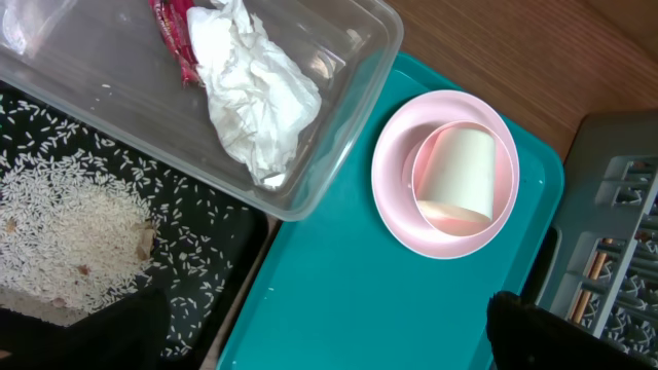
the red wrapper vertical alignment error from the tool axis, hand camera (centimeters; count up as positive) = 7.7
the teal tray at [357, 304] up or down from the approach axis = down
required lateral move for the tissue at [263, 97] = left
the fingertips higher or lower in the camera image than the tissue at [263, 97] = lower
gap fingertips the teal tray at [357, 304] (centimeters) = 29.4
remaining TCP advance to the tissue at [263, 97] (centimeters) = 23.4
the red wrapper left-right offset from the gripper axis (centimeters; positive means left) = 12.6
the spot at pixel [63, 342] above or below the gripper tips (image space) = below
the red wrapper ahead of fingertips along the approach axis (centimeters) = 23.4
